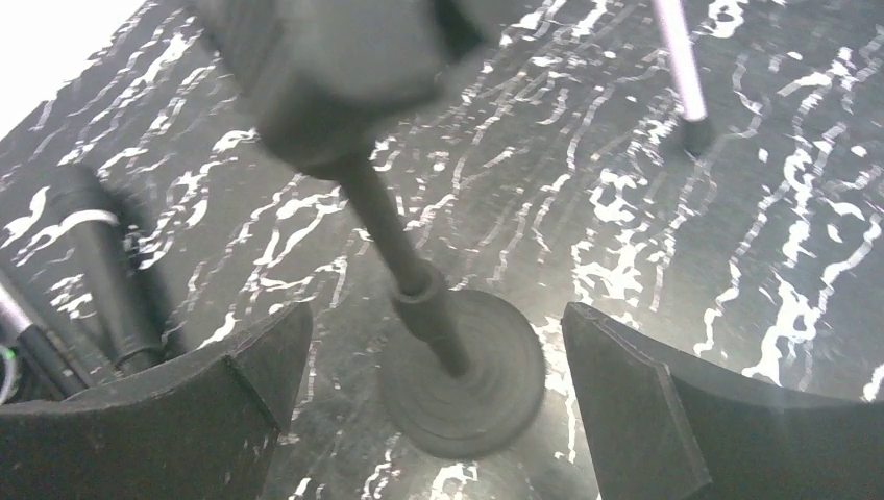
If the black microphone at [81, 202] is the target, is a rightward correction in the camera view the wrong move?
yes
Is 'go right' good advice for getting the gripper to the black microphone, judging by the camera view?
no
